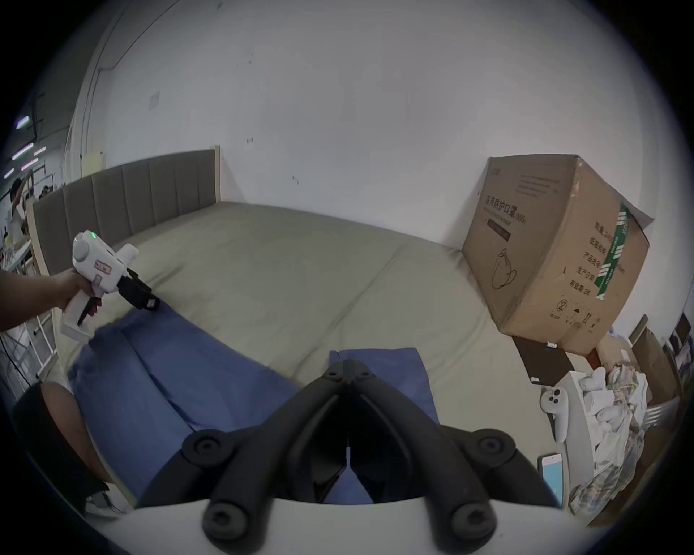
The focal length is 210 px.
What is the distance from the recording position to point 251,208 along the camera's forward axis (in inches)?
39.95

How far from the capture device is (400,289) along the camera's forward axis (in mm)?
545

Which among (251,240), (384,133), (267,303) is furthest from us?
(384,133)

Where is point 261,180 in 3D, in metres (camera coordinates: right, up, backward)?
(-0.498, 0.569, -1.053)

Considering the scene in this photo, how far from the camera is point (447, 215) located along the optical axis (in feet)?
2.955

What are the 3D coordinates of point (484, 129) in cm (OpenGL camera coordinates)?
(63.5, 68.3, -63.8)

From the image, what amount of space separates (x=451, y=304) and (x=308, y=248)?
478 millimetres

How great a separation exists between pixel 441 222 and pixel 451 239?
0.105 meters

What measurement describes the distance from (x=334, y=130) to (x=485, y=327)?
102.8 centimetres

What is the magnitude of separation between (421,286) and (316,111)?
0.960m

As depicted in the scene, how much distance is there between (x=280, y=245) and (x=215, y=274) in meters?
0.250

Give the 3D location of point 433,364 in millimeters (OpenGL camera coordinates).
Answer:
(165, -163, -344)

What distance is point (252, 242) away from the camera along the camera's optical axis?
2.172ft

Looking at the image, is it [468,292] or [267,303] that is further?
[468,292]

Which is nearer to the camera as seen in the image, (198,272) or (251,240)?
(198,272)

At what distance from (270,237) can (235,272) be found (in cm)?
24.9

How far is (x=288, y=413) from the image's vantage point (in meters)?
0.062

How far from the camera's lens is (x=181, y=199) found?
846 mm

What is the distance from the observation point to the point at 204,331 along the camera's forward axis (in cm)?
31.8

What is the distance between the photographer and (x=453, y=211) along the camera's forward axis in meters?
0.882

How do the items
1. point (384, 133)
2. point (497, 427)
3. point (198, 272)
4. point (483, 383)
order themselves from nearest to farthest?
1. point (497, 427)
2. point (483, 383)
3. point (198, 272)
4. point (384, 133)

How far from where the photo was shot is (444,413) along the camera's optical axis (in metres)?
0.258

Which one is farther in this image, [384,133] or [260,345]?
[384,133]
